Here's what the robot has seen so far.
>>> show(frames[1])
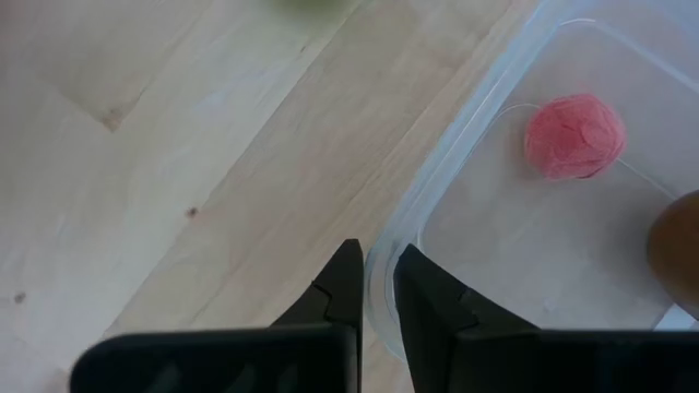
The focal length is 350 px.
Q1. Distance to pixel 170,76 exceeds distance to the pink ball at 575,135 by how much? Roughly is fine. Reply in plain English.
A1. Estimated 2cm.

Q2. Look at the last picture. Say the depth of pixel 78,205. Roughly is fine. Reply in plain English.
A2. It's roughly 15cm from the lens.

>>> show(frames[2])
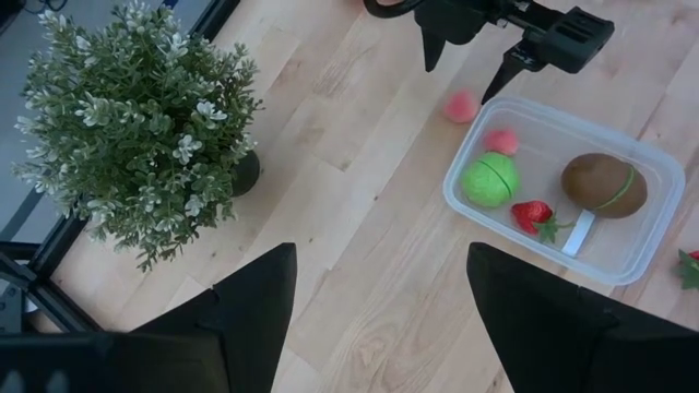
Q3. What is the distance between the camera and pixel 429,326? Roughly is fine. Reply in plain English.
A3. Pixel 429,326 sits about 35cm away.

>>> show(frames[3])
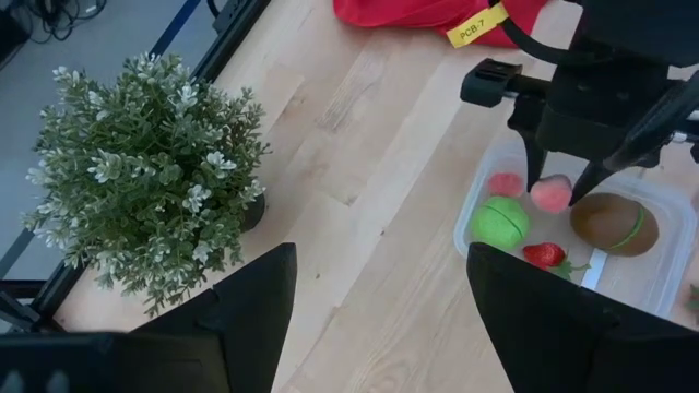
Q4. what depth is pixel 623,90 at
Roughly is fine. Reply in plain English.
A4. Looks like 19cm.

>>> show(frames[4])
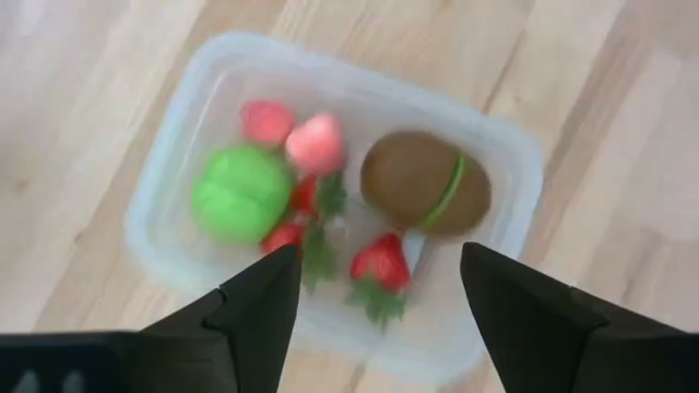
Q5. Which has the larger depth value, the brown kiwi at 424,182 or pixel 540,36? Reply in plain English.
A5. It would be pixel 540,36.

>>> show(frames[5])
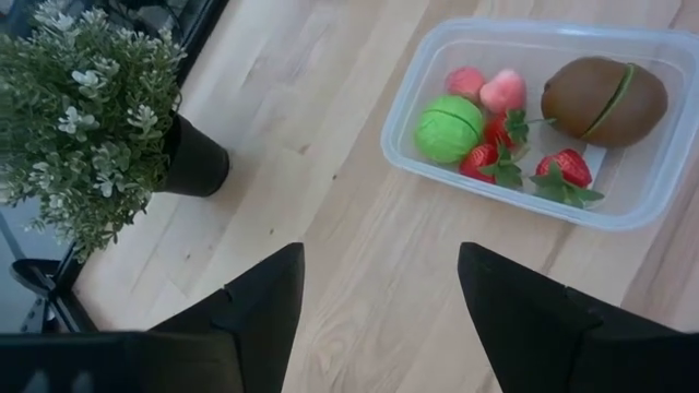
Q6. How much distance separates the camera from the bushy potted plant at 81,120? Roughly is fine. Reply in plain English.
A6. Depth: 24cm.

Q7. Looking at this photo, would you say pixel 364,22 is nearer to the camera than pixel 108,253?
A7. yes

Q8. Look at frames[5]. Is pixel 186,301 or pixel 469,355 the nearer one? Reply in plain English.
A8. Should be pixel 469,355.

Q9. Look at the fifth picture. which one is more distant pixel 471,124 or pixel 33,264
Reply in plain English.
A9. That would be pixel 33,264.

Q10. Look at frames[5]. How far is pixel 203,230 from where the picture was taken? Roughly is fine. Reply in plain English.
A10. The depth is 40cm.

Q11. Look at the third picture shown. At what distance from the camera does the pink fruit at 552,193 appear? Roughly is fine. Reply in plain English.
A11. 30cm.

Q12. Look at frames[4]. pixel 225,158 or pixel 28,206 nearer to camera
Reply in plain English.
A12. It looks like pixel 225,158 is nearer.

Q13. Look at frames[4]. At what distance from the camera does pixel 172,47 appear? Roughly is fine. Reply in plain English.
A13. I'd estimate 22cm.

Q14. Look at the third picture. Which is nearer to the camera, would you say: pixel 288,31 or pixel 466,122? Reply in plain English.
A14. pixel 466,122

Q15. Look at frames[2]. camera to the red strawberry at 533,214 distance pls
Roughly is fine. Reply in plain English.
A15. Roughly 32cm.

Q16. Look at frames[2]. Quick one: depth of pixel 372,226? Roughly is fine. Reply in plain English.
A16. Maybe 38cm.

